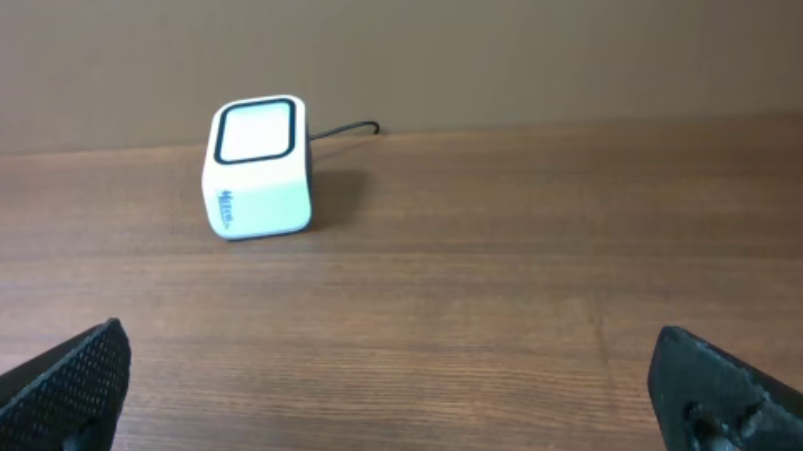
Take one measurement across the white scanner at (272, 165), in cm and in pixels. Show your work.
Real size ≈ 9.1 cm
Edge pixels: (204, 171), (310, 163)
Apparent size = √((310 - 204)² + (171 - 163)²) = 106 px
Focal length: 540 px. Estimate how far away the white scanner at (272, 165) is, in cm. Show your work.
Depth = focal length × real size / apparent size = 540 × 9.1 / 106 = 46.4 cm
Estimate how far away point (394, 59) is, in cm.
60.2
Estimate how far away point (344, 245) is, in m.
0.446
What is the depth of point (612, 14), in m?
0.549
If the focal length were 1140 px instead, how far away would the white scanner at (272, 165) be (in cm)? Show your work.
Depth = focal length × real size / apparent size = 1140 × 9.1 / 106 = 97.9 cm
